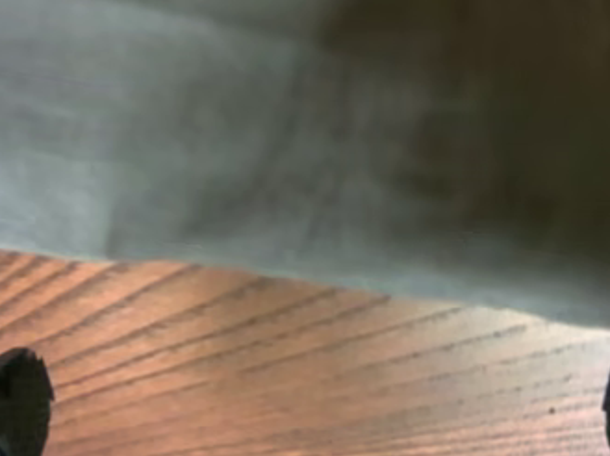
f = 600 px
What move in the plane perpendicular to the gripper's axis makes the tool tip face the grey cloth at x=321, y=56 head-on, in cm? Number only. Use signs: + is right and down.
-0.1, -4.7

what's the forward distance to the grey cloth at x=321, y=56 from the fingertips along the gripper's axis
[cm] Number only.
2.2

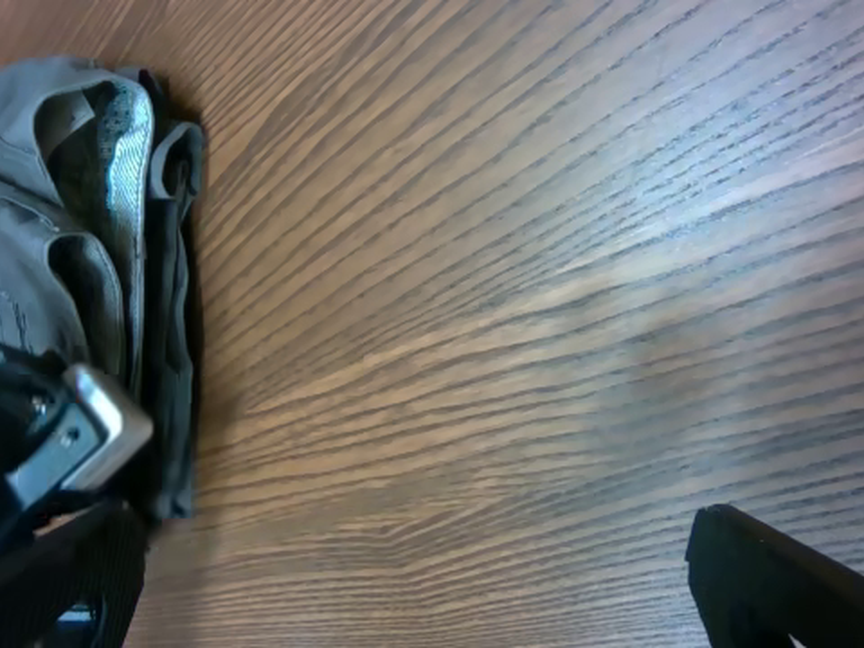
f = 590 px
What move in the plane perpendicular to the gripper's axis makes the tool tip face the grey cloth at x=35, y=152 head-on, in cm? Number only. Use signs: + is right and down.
-17.3, -3.3

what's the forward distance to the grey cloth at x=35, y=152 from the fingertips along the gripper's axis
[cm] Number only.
19.5

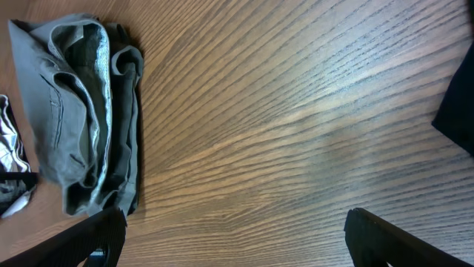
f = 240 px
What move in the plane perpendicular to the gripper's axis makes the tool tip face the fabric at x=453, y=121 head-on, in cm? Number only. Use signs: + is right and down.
13.3, -1.7

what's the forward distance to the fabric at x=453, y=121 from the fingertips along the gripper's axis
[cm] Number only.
6.4

